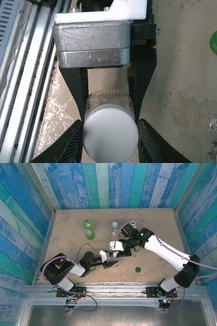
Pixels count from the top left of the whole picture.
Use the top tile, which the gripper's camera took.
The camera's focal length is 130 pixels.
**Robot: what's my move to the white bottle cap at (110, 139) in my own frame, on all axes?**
left: 0.0 cm / down: 0.1 cm / back: 1.1 cm

